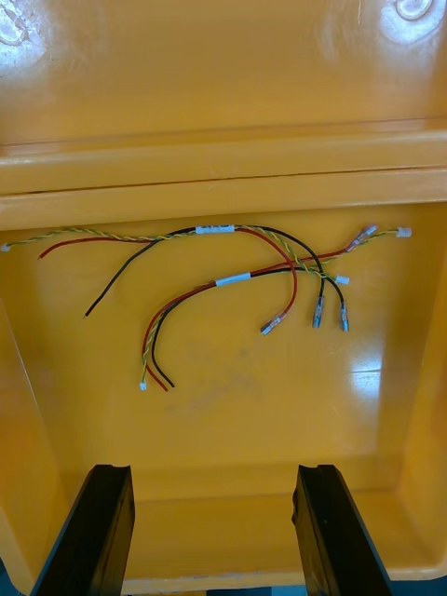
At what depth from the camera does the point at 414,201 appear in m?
0.164

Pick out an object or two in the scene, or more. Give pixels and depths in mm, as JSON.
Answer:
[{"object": "yellow bin", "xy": [223, 173], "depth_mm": 158}]

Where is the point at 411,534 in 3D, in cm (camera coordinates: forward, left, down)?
(30.5, -16.4, 19.8)

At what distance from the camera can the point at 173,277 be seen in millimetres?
244

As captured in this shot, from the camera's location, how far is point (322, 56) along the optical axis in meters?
0.195

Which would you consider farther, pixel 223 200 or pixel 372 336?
pixel 372 336

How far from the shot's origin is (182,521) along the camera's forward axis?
32.1cm

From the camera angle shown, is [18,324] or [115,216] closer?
[115,216]

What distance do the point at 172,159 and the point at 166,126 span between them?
65mm

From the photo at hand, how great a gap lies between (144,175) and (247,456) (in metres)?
0.253

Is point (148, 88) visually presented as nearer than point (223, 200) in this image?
No

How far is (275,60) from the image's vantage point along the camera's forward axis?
0.641 feet

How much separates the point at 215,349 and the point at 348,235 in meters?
0.120

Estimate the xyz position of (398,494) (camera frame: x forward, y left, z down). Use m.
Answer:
(0.331, -0.166, 0.179)

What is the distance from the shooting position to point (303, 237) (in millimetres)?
235

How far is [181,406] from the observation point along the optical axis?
29.0 cm

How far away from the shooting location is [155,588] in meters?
0.283

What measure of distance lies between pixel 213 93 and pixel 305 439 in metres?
0.266
